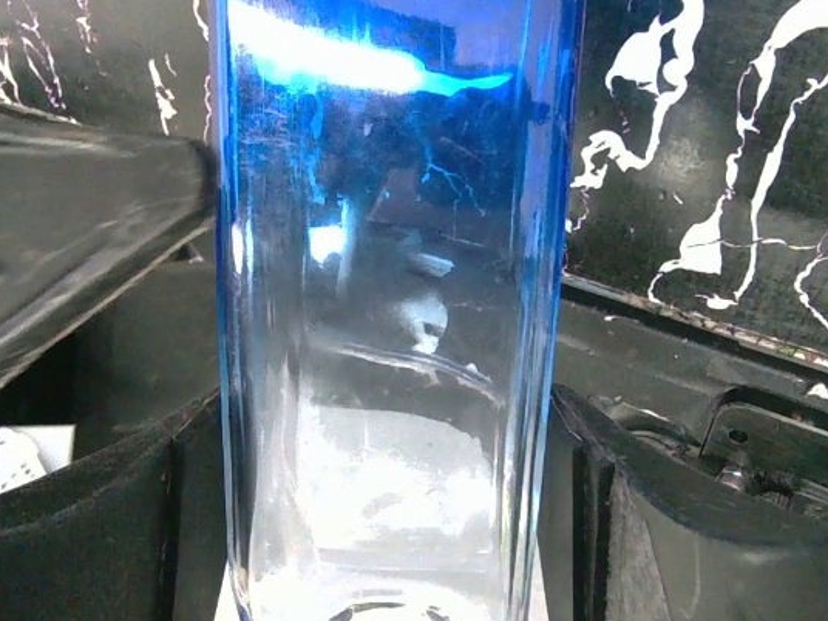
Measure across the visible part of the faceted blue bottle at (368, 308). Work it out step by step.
Real size ≈ 5.8 cm
Edges: (221, 308), (555, 308)
Apparent size = 555 - 221 = 334 px
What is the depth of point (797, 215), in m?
0.19
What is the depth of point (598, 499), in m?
0.10
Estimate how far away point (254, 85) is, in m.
0.11
